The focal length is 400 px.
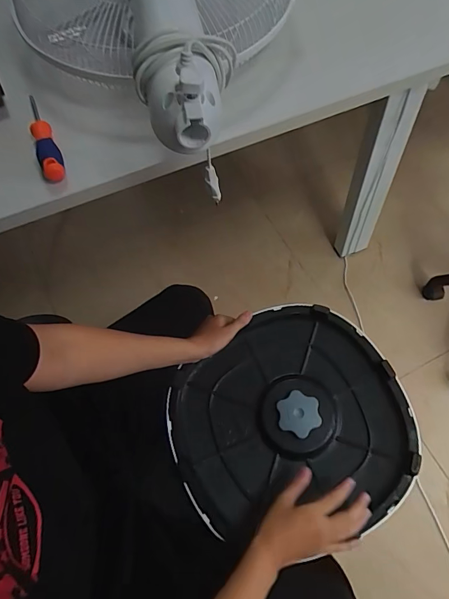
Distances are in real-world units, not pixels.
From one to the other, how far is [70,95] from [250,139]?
29.6 cm

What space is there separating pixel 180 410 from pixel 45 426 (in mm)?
245

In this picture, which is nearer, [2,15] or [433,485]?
[2,15]

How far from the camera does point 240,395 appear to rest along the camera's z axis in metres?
0.728

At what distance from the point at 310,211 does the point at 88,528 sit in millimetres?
1128

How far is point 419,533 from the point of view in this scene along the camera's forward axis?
42.16 inches

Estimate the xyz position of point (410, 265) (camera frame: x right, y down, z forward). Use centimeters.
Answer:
(64.3, -11.7, 137.4)

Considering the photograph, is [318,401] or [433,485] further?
[433,485]

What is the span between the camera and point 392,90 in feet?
2.121

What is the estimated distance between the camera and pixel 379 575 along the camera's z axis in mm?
1064

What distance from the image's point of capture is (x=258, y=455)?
0.681 meters

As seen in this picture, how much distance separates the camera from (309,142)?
131.0 centimetres

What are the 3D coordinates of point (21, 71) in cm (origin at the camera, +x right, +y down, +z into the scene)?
(-32.6, -36.6, 63.7)

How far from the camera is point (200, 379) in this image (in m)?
0.736

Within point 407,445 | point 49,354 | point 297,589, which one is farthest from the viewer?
point 407,445

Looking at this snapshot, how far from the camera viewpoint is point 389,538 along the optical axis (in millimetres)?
1084

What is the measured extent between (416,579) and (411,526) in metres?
0.122

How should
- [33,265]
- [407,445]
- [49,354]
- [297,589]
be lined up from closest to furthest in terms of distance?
[49,354] → [297,589] → [407,445] → [33,265]

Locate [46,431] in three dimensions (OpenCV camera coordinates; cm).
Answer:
(-23.4, 17.3, 52.4)

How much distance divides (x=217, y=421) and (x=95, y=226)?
0.950 metres

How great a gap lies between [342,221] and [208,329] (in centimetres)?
80.1

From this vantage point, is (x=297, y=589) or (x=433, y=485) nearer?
(x=297, y=589)

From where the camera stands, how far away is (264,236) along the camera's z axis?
1404 mm
